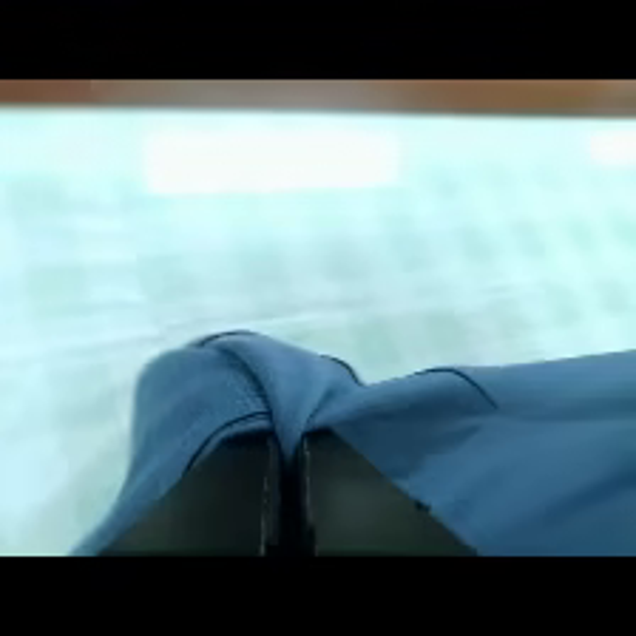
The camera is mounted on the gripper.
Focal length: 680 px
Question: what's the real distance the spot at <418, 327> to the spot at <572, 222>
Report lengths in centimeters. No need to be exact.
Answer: 25 cm

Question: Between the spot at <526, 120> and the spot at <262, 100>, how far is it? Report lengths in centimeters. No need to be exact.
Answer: 31 cm

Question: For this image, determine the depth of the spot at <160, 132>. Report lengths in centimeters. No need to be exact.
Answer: 54 cm

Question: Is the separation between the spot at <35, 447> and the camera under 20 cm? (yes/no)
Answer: no

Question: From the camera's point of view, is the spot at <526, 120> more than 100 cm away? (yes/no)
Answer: no

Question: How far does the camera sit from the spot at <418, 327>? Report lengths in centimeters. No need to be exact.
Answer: 56 cm

